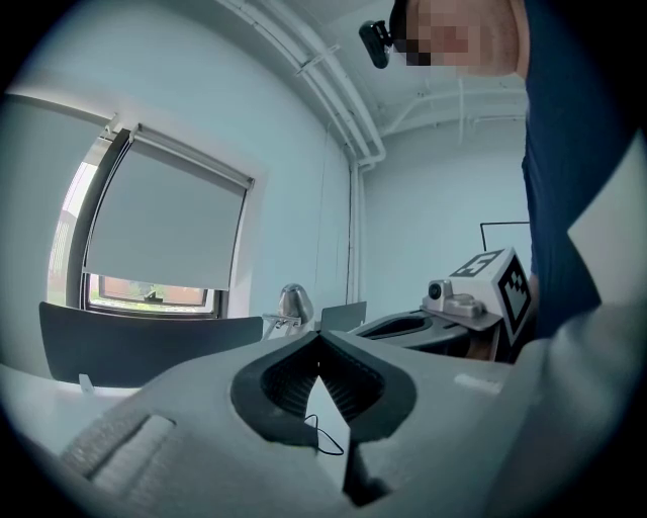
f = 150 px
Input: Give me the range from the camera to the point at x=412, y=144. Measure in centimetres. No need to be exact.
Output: Roughly 174 centimetres
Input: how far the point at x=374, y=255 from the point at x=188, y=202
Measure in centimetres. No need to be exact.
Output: Roughly 174 centimetres
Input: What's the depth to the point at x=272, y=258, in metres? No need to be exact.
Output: Roughly 0.79 metres
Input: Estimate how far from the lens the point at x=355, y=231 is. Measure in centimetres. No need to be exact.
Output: Roughly 165 centimetres
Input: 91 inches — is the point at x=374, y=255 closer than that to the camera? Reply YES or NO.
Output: YES
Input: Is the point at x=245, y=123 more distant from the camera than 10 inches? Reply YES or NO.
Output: YES
